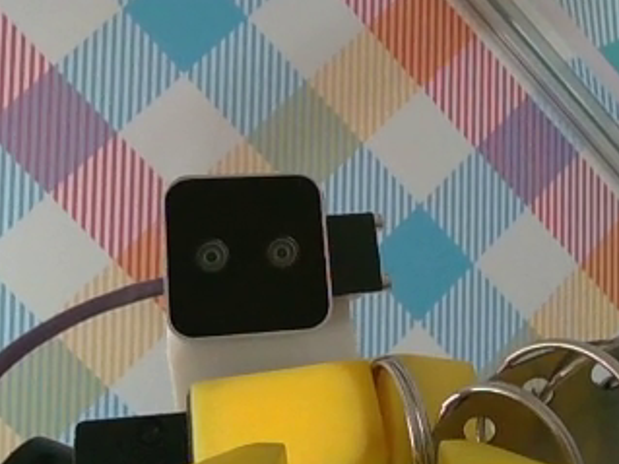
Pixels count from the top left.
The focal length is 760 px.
**Question:** Tell me which of the spot at pixel (x=439, y=228) and the spot at pixel (x=200, y=243) is more distant from the lens. Reply in plain English.
**Answer:** My answer is the spot at pixel (x=439, y=228).

**Question:** Of the two, the spot at pixel (x=336, y=455) and the spot at pixel (x=542, y=109), which is closest to the camera? Reply in plain English.
**Answer:** The spot at pixel (x=336, y=455) is closer to the camera.

**Question:** Does the spot at pixel (x=462, y=282) lie beyond 15 in of the camera?
**Answer:** Yes

**Question:** What's the as-the-crow-flies distance from the spot at pixel (x=123, y=348) to the spot at pixel (x=542, y=109)? Reply in plain English.
**Answer:** About 19.9 in, straight-line.

**Question:** From where this photo was taken, how far away is the spot at pixel (x=123, y=348)? Reply in plain English.
**Answer:** Depth: 29.6 in.

**Question:** In the actual world, the spot at pixel (x=439, y=228) is how far from the spot at pixel (x=336, y=455)? Reply in plain English.
**Answer:** Somewhere around 28.1 in.

**Question:** Report the point-to-point distance between the spot at pixel (x=200, y=243) and the spot at pixel (x=212, y=105). Reply in plain English.
**Answer:** Looks like 23.2 in.

